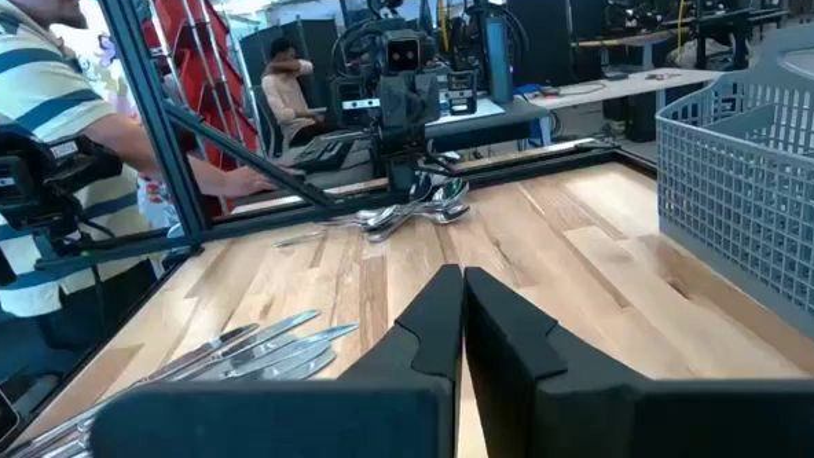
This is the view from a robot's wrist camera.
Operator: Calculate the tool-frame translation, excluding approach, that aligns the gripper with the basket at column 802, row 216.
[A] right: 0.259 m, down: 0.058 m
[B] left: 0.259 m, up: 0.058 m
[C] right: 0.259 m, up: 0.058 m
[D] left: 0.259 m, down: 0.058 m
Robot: [A]
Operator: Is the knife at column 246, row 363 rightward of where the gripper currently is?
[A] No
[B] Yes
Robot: [A]
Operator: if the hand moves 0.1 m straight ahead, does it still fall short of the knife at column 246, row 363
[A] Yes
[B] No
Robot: [A]
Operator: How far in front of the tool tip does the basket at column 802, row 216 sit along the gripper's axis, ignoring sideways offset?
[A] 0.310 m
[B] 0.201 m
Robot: [B]
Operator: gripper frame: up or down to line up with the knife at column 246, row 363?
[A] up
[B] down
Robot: [B]
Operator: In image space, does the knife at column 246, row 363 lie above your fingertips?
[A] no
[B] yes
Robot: [A]
